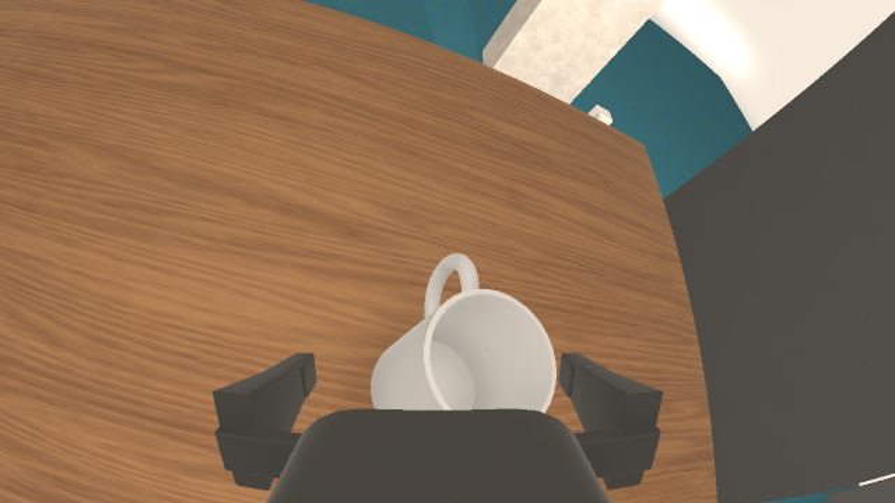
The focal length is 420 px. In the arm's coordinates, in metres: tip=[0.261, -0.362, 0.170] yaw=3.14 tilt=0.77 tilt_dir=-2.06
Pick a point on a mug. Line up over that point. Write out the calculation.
Mug: pixel (467, 352)
Going straight down, the gripper lands at: (367, 404)
Error right in the image: about 0.065 m
Error up in the image: about 0.039 m
Image right, in the arm's axes = (cos(yaw), sin(yaw)) = (cos(3.14), sin(3.14)) = (-1.000, 0.002)
Image up, in the arm's axes = (-sin(yaw), cos(yaw)) = (-0.002, -1.000)
Move = error right * image right + error up * image up = 0.065 * (-1.000, 0.002) + 0.039 * (-0.002, -1.000) = (-0.065, -0.039) m
New position = tip + move = (0.261, -0.362) + (-0.065, -0.039) = (0.196, -0.401) m
Distance to move = sqrt((-0.065)^2 + (-0.039)^2) = 0.076 m
Lined up already (within 0.02 m)? 0.076 >= 0.02, so no
